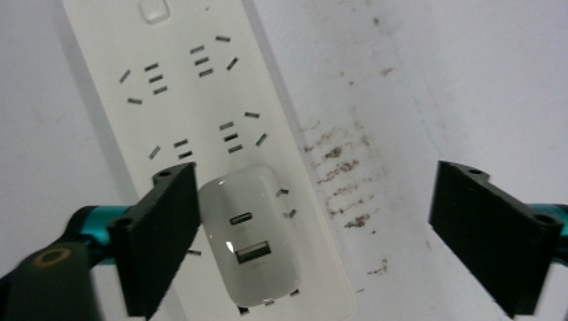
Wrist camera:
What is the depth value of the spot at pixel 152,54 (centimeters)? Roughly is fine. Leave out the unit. 15
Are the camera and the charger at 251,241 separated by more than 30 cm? Nope
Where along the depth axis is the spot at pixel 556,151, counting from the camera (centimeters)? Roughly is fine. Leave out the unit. 18
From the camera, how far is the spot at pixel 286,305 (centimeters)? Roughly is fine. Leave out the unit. 15
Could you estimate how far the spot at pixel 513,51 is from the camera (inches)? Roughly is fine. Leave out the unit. 7
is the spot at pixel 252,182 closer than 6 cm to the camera Nope
